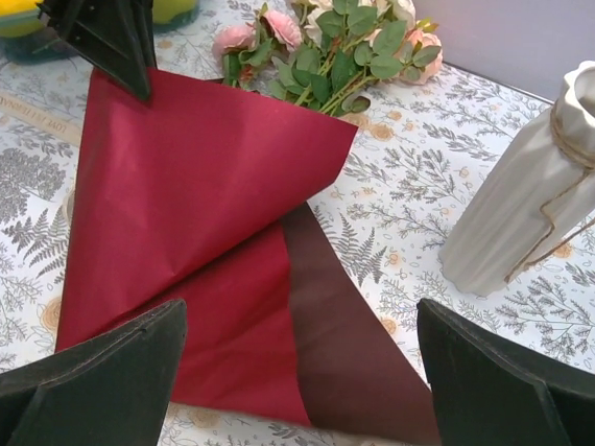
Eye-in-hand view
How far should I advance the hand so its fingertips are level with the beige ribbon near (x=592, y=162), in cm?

13.4 cm

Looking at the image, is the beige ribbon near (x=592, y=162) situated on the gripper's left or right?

right

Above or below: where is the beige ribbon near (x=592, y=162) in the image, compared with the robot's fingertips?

above

